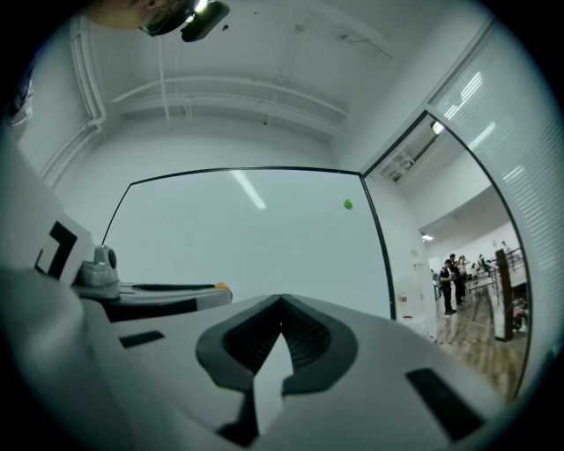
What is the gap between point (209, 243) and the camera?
1.137 feet

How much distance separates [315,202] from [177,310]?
1.344ft

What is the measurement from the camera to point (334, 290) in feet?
0.975

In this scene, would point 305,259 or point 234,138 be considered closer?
point 305,259

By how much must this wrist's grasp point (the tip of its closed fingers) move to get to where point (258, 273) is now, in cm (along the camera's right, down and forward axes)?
(-5.0, 5.8, 21.0)

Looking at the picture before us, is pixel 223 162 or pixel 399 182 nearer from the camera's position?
pixel 223 162

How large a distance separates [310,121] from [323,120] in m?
0.207

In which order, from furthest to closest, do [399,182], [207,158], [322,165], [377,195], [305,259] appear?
[399,182] > [377,195] > [322,165] > [207,158] > [305,259]

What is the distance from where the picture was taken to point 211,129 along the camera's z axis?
141.5cm

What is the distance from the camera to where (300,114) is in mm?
1474

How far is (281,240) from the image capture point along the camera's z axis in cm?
35.5

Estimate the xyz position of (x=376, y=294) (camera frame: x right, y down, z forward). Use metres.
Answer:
(0.251, 0.175, 0.286)

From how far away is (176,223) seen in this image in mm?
372

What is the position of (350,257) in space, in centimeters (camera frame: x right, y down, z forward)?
(18.6, 7.9, 33.2)

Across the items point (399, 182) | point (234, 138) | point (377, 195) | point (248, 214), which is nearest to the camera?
point (248, 214)

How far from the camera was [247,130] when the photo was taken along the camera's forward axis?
5.185 feet

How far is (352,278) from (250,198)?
1.238ft

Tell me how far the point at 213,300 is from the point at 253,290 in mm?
220

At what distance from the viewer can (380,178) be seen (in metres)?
2.170

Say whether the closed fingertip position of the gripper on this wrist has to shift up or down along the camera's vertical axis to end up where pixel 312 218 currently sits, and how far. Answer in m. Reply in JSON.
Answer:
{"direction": "up", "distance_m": 0.084}

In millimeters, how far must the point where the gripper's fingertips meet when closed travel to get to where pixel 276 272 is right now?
219

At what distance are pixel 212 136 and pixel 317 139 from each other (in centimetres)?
161.9

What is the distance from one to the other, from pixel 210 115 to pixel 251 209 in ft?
7.450

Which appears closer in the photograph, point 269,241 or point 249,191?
point 269,241

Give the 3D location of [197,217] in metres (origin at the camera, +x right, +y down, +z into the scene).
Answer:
(-0.267, -0.036, 0.383)

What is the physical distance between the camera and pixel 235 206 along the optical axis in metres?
0.400

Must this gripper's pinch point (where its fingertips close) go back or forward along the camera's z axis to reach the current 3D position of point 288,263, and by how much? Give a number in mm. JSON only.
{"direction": "forward", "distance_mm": 221}
